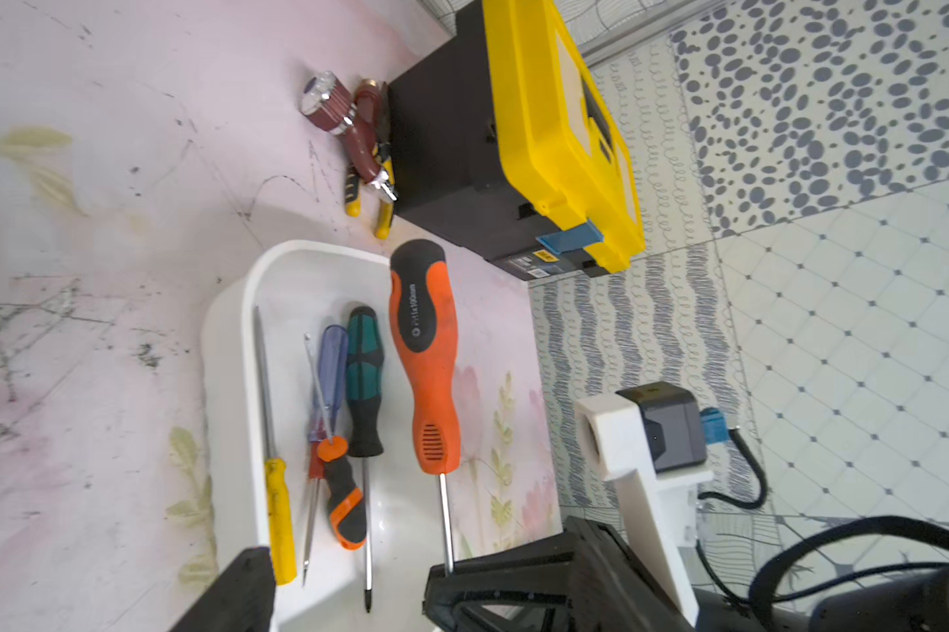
Input: For this frame, decide whether the end effector is aligned with the teal-and-black screwdriver at (363,371) to within 5 cm. Answer in JSON.
Output: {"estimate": false}
Input: Say how far the tool tip is from the long screwdriver at (420,311). In cm, please. Answer in JSON.
Output: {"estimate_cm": 11.7}
Input: Depth reading at the teal-and-black screwdriver at (363,371), in cm? Answer in JSON.
Output: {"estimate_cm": 34.0}
